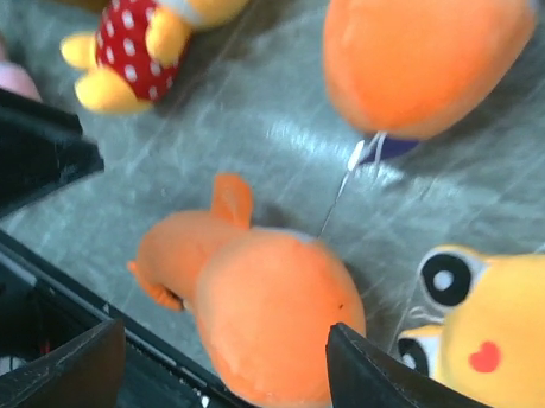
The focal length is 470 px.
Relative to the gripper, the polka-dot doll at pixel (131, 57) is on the left.
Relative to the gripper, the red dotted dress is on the left.
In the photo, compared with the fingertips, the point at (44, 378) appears lower.
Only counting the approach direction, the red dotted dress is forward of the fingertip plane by 288 mm.
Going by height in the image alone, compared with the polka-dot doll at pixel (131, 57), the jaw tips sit lower.
